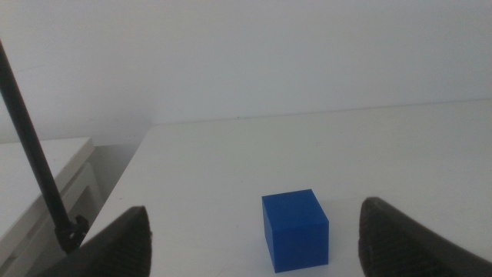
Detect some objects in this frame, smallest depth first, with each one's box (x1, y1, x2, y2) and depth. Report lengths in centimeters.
1. blue cube: [262, 189, 329, 272]; 29.1 cm
2. white cabinet: [0, 138, 104, 277]; 45.0 cm
3. black pole: [0, 41, 88, 252]; 48.8 cm

